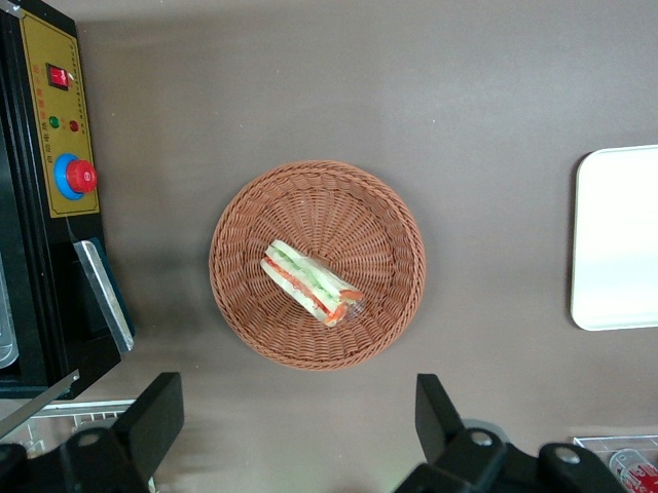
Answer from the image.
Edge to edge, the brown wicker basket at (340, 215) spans 29cm.
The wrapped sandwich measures 5cm across.
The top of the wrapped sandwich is 13cm above the work surface.
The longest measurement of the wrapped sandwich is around 16cm.
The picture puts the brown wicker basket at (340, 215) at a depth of 56cm.
